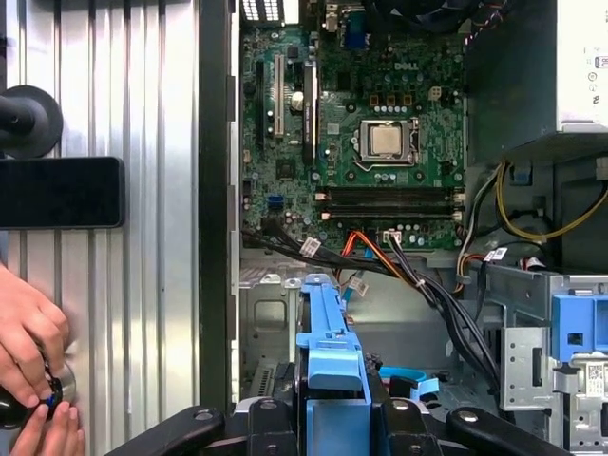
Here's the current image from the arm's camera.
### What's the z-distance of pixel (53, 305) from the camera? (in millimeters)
~421 mm

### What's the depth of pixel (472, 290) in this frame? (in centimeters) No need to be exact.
~38 cm

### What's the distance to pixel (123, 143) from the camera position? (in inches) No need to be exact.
~17 in

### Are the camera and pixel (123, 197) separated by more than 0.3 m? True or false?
True

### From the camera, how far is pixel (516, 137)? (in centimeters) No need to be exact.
~32 cm

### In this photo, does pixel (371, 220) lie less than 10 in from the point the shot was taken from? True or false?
False

